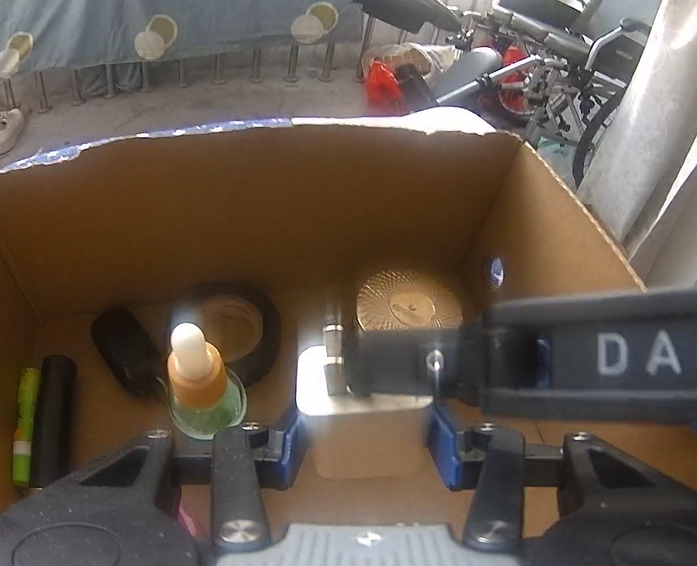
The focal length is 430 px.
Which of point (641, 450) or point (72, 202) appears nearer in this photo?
point (641, 450)

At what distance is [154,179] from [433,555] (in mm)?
203

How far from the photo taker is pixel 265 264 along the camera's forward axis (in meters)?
0.256

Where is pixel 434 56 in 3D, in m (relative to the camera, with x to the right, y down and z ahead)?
(0.323, -0.888, 1.479)

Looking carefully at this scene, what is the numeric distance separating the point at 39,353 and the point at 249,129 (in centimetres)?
17.9

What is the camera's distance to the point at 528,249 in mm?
245

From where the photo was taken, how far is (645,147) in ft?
2.865

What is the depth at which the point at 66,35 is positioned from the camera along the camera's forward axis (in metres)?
1.128

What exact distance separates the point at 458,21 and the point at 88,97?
1.444 m

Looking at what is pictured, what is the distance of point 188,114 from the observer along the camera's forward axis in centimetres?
141.0

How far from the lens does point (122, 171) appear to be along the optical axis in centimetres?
18.6

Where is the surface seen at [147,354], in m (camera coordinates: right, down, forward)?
(-0.111, 0.038, 0.214)

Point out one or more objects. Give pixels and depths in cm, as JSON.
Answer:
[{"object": "dropper bottle", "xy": [201, 381], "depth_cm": 13.8}, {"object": "black tube", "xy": [52, 421], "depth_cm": 17.0}, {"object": "white plug adapter", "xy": [367, 435], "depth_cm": 12.4}, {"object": "gold-lidded jar", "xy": [408, 307], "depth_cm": 22.0}, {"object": "open cardboard box", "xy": [227, 187], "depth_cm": 21.3}, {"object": "tape roll", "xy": [233, 321], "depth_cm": 23.6}]

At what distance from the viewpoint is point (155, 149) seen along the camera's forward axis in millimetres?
185

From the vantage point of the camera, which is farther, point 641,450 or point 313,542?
point 641,450

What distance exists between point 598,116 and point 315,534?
143.0 cm

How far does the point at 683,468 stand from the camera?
130mm

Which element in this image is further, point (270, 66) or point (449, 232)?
point (270, 66)
